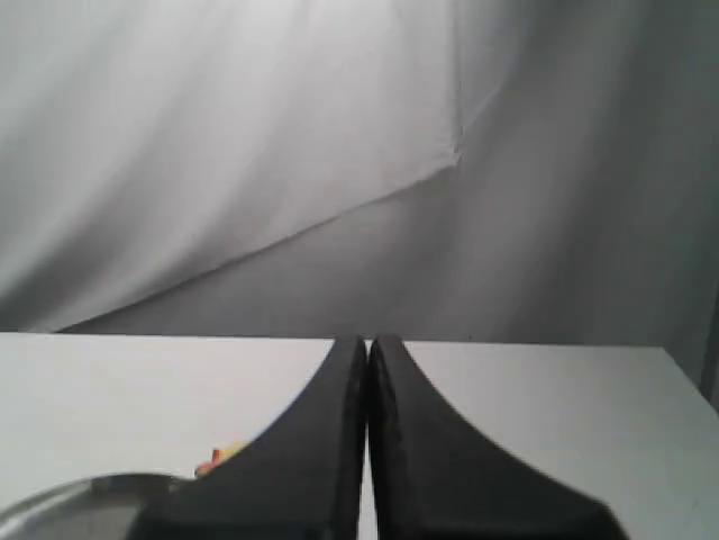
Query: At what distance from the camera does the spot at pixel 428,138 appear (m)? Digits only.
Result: 0.953
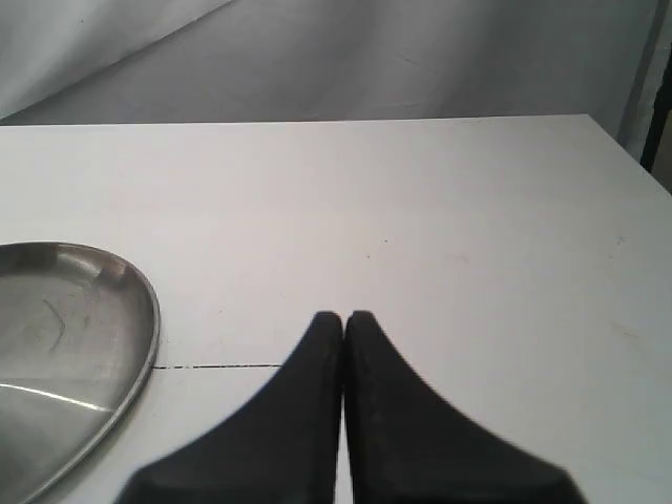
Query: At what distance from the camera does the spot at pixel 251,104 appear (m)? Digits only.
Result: 0.952
